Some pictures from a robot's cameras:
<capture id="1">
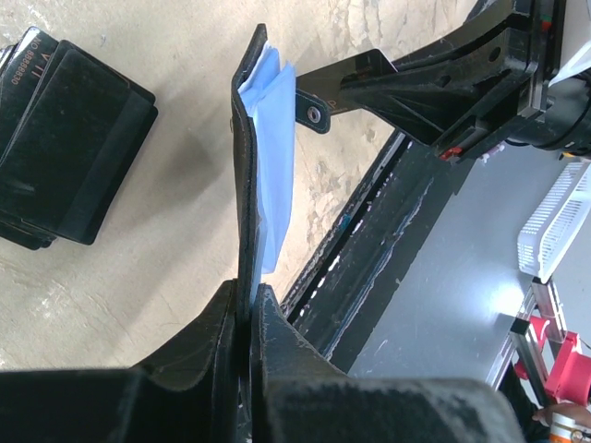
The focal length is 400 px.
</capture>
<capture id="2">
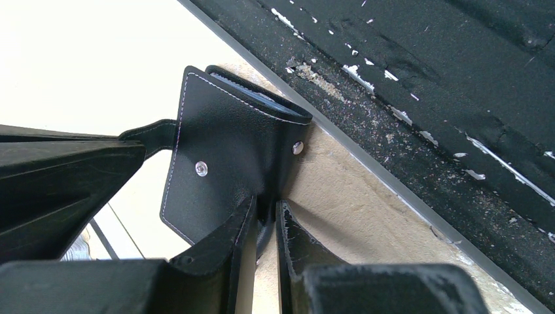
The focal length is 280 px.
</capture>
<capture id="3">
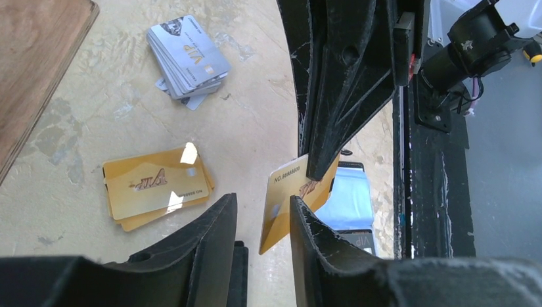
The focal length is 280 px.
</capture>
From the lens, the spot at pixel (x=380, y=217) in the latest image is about 0.369 m away.
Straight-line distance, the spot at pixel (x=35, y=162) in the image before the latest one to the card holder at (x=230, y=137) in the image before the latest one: 0.078 m.
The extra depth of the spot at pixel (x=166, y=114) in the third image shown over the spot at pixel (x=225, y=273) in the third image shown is 0.202 m.
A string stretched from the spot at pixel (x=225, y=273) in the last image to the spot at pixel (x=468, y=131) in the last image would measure 0.527 m.
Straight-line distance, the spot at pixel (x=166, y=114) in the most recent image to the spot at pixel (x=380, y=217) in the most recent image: 0.296 m.
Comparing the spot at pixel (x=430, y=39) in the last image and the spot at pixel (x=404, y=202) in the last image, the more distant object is the spot at pixel (x=430, y=39) in the last image.
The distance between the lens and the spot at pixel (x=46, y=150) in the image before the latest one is 0.104 m.
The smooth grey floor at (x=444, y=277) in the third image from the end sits 0.541 m from the camera.
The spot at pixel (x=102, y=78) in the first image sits 0.198 m from the camera.
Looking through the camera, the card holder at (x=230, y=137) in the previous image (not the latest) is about 0.145 m away.
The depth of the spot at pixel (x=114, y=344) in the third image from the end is 0.252 m.
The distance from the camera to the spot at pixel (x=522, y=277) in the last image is 0.032 m.
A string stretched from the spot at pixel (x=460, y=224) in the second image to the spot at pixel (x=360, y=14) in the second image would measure 0.101 m.
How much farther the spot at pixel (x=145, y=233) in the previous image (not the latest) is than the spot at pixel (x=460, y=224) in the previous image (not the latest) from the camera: 0.107 m.
